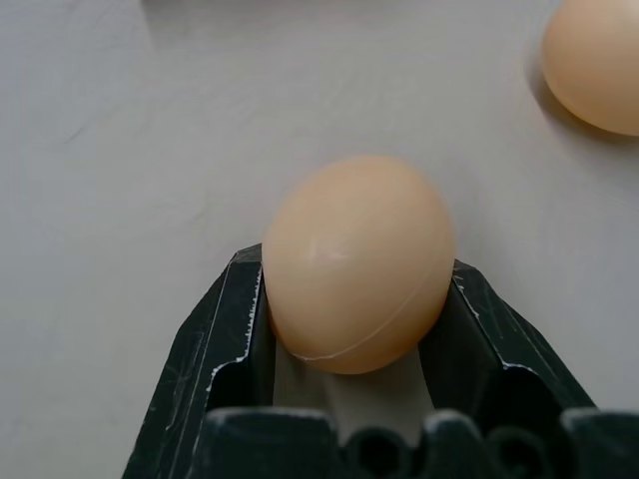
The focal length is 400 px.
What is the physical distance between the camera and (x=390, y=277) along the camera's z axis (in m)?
0.067

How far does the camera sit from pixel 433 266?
0.229 ft

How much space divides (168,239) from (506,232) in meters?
0.095

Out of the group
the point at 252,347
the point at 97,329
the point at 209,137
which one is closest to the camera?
the point at 252,347

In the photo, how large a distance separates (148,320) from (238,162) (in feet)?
0.166

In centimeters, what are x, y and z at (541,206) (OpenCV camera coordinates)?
(6.8, -1.0, 11.7)

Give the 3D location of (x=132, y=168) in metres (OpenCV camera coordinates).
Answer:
(-0.053, -0.020, 0.114)

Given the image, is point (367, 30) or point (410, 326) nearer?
point (410, 326)

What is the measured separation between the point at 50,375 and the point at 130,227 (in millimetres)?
41

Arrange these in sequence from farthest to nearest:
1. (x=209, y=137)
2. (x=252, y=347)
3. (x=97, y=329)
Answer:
(x=209, y=137) > (x=97, y=329) > (x=252, y=347)

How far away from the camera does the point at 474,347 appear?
0.212ft

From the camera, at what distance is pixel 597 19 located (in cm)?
10.4

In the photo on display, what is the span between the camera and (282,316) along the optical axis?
0.234 feet

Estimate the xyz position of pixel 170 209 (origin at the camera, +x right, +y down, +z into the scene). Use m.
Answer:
(-0.040, -0.008, 0.110)

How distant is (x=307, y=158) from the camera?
0.119 metres

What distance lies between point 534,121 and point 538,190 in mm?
26

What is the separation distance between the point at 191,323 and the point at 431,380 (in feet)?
0.155

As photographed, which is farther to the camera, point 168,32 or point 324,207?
point 168,32

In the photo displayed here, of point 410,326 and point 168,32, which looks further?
point 168,32

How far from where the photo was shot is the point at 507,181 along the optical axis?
11.9cm

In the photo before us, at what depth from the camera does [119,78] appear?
0.125m

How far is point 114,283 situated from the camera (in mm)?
101

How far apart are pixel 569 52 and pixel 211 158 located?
10.5 cm
